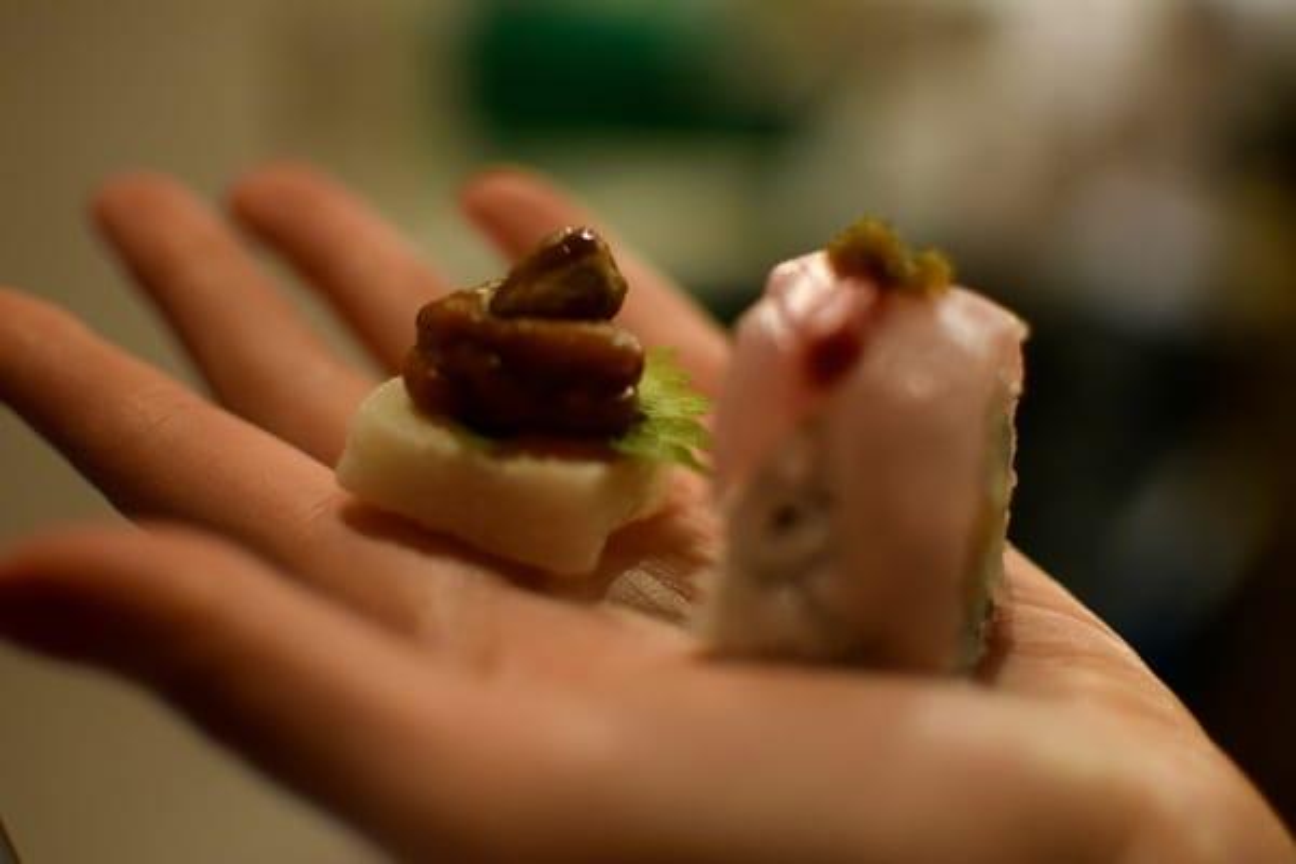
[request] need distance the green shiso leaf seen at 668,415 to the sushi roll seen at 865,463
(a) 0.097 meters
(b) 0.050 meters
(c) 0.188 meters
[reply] (b) 0.050 meters
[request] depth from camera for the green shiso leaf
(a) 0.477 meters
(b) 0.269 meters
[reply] (b) 0.269 meters
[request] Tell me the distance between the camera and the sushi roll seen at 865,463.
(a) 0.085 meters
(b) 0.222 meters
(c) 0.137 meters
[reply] (b) 0.222 meters
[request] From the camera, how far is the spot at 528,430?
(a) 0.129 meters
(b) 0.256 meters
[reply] (b) 0.256 meters
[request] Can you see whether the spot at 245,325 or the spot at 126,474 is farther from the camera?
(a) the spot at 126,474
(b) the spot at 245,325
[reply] (b) the spot at 245,325
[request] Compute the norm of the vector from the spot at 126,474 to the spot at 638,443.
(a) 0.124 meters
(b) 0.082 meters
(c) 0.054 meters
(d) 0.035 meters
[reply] (c) 0.054 meters
